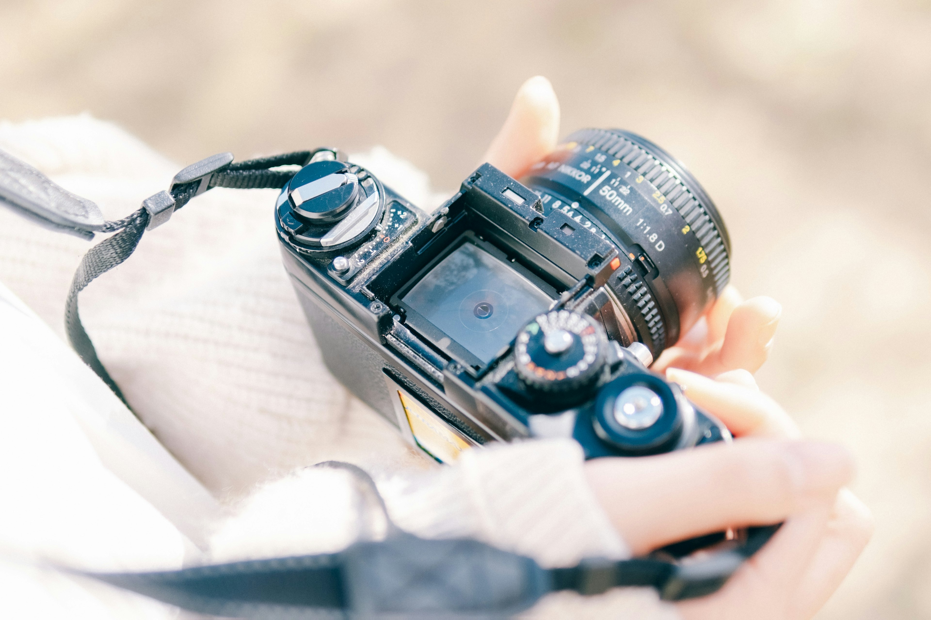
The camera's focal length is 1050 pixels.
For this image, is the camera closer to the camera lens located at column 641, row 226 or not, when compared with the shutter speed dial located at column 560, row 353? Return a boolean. false
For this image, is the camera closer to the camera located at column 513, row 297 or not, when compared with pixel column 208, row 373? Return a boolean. true
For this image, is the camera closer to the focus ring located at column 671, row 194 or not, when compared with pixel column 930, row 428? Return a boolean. true
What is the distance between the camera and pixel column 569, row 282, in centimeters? 28.7 cm, roughly.
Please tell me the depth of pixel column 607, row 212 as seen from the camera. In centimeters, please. 30.1 cm, roughly.
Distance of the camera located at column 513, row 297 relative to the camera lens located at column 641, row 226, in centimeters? I'd say 4.6 cm.
